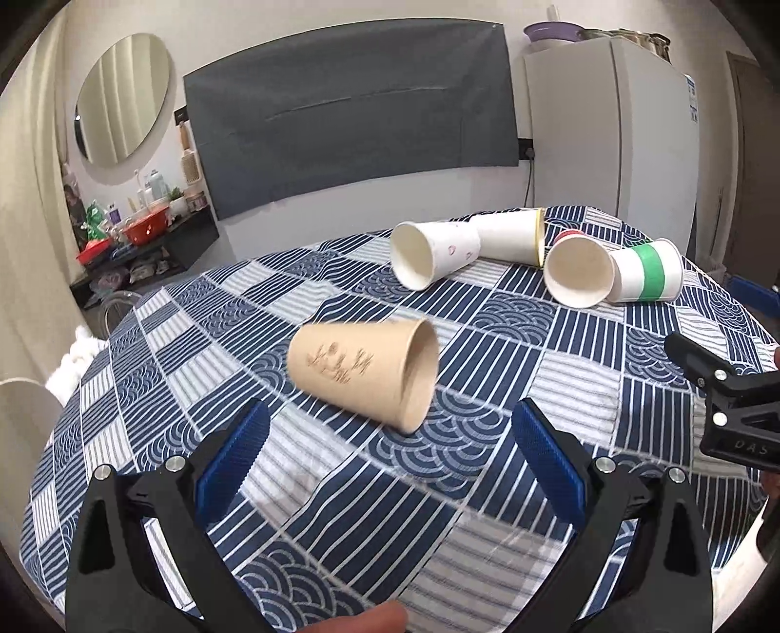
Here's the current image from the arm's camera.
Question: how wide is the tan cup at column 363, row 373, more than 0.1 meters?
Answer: No.

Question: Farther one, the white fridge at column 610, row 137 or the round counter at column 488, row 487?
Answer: white fridge

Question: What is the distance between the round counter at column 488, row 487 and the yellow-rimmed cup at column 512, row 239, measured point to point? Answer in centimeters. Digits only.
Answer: 26.6

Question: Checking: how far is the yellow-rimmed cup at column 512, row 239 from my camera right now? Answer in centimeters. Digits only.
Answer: 31.3

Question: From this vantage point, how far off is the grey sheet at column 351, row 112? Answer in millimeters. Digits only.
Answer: 798

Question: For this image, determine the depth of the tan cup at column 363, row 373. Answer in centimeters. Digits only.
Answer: 15.8

